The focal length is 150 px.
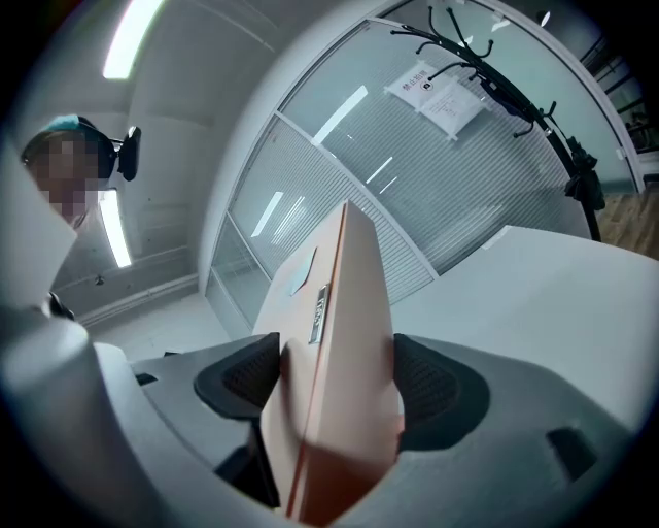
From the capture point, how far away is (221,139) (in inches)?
48.48

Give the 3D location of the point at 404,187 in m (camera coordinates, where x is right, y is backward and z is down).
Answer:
(0.375, -0.705, -0.364)

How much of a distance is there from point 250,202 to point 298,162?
1.938ft

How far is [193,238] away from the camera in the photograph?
6.785ft

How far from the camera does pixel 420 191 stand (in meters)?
0.672

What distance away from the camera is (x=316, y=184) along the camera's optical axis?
3.036 feet

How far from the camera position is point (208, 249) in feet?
5.981

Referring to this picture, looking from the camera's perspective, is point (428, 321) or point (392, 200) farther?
point (392, 200)

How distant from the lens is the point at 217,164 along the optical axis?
133.6cm

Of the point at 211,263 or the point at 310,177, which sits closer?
the point at 310,177

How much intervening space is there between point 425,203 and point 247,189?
137.7 cm

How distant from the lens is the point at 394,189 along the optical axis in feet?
2.393

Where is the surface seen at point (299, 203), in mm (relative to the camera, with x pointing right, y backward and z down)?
(-214, -1021, -378)

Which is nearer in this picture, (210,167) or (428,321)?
(428,321)

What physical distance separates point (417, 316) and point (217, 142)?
2.350 m

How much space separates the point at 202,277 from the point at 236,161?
2.114 metres

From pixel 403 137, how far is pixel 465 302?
796mm

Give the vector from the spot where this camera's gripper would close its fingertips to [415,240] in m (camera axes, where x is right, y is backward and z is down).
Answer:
(0.451, -0.642, -0.147)

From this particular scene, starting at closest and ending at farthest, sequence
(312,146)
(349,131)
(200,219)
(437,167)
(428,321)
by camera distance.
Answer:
1. (428,321)
2. (437,167)
3. (349,131)
4. (312,146)
5. (200,219)

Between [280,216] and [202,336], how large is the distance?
269.8 cm

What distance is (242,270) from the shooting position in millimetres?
1548

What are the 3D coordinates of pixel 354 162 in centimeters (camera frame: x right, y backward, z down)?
(13.7, -78.3, -53.9)

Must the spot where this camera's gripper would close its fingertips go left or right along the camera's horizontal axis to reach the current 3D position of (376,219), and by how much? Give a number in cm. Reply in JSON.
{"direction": "right", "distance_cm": 25.9}

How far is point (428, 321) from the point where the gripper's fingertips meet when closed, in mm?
565

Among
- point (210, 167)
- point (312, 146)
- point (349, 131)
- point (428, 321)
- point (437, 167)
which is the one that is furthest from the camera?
point (210, 167)

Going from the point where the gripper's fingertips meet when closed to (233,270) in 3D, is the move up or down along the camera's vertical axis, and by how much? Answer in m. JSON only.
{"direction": "down", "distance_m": 0.087}

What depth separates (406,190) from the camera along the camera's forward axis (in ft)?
2.311
